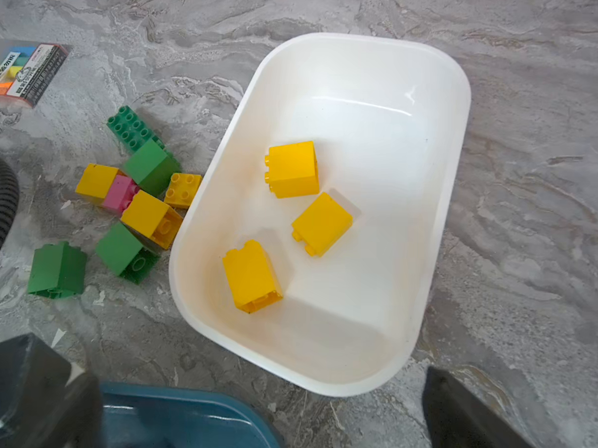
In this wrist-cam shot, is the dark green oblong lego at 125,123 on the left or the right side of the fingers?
left

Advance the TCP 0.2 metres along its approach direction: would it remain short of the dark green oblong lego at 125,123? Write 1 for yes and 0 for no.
1

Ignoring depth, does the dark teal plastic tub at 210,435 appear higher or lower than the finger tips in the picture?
lower

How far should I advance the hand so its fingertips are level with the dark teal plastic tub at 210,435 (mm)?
81 millimetres

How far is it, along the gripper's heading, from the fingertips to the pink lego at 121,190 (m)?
0.224 metres

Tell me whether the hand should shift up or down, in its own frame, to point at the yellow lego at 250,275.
down

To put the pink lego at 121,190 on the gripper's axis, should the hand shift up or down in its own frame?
down

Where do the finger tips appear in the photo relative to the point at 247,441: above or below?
above

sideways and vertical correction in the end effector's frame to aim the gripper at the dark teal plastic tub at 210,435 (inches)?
1.3 inches left; 6.4 inches down

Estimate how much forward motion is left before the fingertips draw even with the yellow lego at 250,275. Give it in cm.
13.6 centimetres

